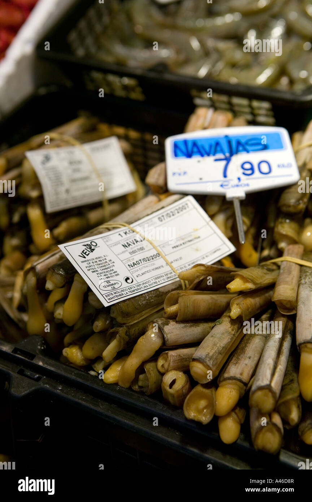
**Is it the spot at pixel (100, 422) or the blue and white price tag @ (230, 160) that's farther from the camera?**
blue and white price tag @ (230, 160)

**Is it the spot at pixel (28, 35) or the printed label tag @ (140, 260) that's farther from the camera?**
spot at pixel (28, 35)

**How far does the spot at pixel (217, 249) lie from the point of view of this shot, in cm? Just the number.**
42.6

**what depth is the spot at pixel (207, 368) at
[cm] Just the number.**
35.2

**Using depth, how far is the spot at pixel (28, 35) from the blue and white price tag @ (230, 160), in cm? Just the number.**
26.9

